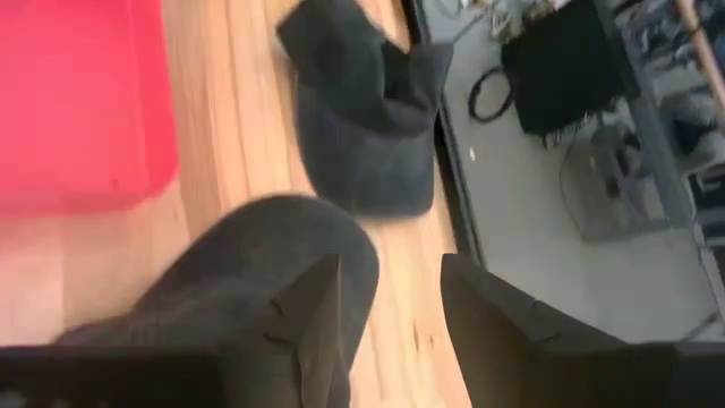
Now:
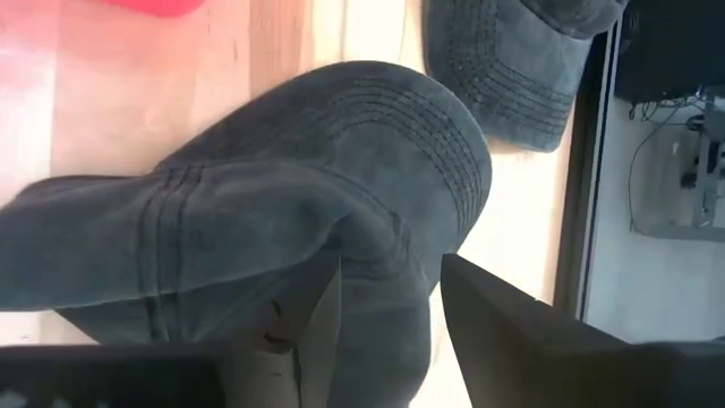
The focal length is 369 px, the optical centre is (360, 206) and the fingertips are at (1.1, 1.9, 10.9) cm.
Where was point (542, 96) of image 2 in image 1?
[398, 183]
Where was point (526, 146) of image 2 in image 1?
[402, 216]
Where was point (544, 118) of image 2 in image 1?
[407, 195]
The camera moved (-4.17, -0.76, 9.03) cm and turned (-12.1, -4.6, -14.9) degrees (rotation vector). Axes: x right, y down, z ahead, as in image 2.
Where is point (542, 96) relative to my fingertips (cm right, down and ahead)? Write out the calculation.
Same point in image 1: (398, 183)
Lens distortion: small
Without the rotation = (398, 183) rotated by (12.1, 4.6, 14.9) degrees = (445, 118)
Parallax in x = 445 - 542 = -97 px
Pixels from centre = 445 - 360 = 85 px
Depth = (focal length * move right - pixels from centre * move ahead) / parallax = (369 * (-4.17) - 85 * 9.03) / (-97) = (-1538.73 - 767.55) / (-97) = -2306.28 / (-97) = 23.8 cm
Right of the camera = (x - centre x) * depth / focal length = (542 - 360) * 23.8 / 369 = 11.7 cm
Down from the camera = (y - centre y) * depth / focal length = (96 - 206) * 23.8 / 369 = -7.1 cm
From the fingertips = (right, down, depth) - fingertips = (11.7, -7.1, 23.8) - (1.1, 1.9, 10.9) = (10.6, -9.0, 12.9) cm
Would the fingertips close on that exact spot? no
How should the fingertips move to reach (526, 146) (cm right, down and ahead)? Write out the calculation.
Same point in image 1: (402, 216)
Lens distortion: small
Without the rotation = (402, 216) rotated by (12.1, 4.6, 14.9) degrees = (439, 153)
Parallax in x = 439 - 526 = -87 px
Pixels from centre = 439 - 360 = 79 px
Depth = (focal length * move right - pixels from centre * move ahead) / parallax = (369 * (-4.17) - 79 * 9.03) / (-87) = (-1538.73 - 713.37) / (-87) = -2252.1 / (-87) = 25.9 cm
Right of the camera = (x - centre x) * depth / focal length = (526 - 360) * 25.9 / 369 = 11.7 cm
Down from the camera = (y - centre y) * depth / focal length = (146 - 206) * 25.9 / 369 = -4.2 cm
From the fingertips = (right, down, depth) - fingertips = (11.7, -4.2, 25.9) - (1.1, 1.9, 10.9) = (10.6, -6.1, 15.0) cm
Would the fingertips close on that exact spot? no
